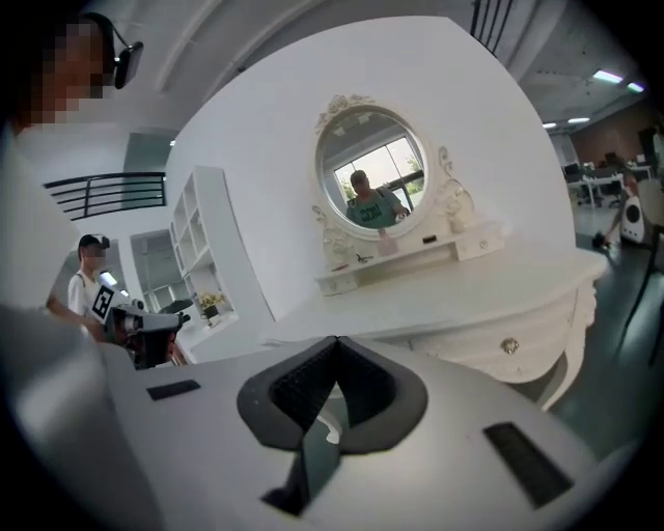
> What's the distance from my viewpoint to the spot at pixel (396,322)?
The depth is 322 mm.
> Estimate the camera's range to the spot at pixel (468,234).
Maybe 409 mm.
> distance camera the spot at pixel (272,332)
That's 518 mm.
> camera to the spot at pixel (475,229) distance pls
About 413 mm from the camera.
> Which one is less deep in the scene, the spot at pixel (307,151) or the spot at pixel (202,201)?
The spot at pixel (307,151) is nearer.
